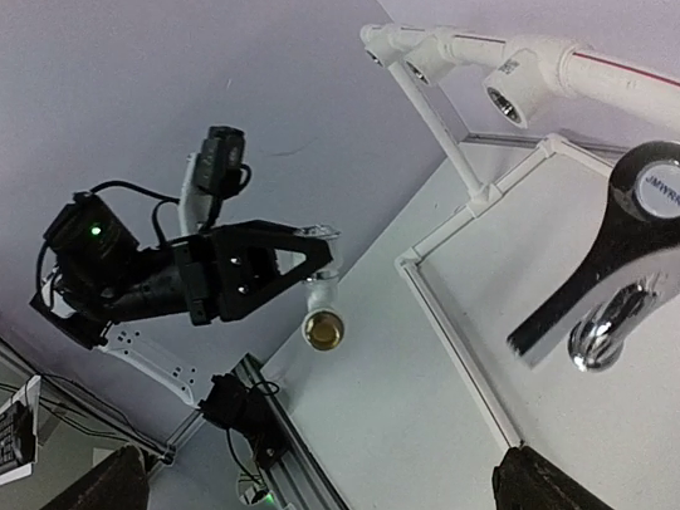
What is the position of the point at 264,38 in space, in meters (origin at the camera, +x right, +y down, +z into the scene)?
(-0.146, -0.433, 0.781)

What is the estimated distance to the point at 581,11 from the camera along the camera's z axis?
514 millimetres

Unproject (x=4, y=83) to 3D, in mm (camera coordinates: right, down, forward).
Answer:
(-600, -315, 573)

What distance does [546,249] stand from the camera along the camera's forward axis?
63.1 cm

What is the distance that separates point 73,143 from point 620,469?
947 mm

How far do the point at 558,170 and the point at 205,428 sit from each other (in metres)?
0.907

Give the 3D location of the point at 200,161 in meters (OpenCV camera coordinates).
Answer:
(-0.106, -0.072, 0.315)

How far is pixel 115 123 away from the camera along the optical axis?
696 millimetres

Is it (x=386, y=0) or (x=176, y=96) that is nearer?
(x=176, y=96)

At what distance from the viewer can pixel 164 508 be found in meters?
0.787

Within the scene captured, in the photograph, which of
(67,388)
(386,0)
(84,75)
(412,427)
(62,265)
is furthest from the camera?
(386,0)

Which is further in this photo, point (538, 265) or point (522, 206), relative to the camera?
point (522, 206)

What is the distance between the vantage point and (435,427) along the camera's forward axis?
21.96 inches

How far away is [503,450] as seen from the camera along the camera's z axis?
18.42 inches

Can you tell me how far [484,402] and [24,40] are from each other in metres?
0.955

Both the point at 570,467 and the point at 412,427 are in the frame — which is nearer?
the point at 570,467

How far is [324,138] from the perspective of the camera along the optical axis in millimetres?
895

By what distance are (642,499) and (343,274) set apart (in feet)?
2.500

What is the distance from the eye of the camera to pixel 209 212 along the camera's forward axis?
0.326 metres

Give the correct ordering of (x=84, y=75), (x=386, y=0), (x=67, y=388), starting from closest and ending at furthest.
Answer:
(x=84, y=75)
(x=67, y=388)
(x=386, y=0)

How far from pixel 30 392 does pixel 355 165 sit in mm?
835

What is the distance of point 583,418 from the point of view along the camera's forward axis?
0.426 m

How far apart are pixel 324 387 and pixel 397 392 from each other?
0.164 meters
